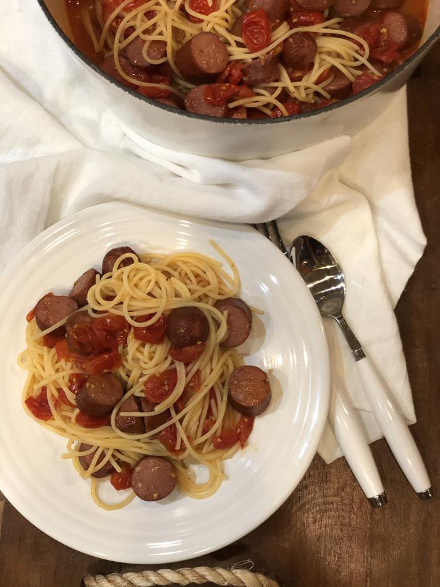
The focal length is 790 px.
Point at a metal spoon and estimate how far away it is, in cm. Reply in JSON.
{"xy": [372, 380], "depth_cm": 54.8}
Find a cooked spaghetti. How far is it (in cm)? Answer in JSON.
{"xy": [143, 367], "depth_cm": 55.2}
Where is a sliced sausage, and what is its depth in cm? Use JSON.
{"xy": [202, 57], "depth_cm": 46.8}
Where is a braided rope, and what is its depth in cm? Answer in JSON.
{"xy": [183, 578], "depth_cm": 55.0}
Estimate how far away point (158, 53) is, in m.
0.48
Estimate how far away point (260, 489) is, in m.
0.53
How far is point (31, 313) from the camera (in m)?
0.56
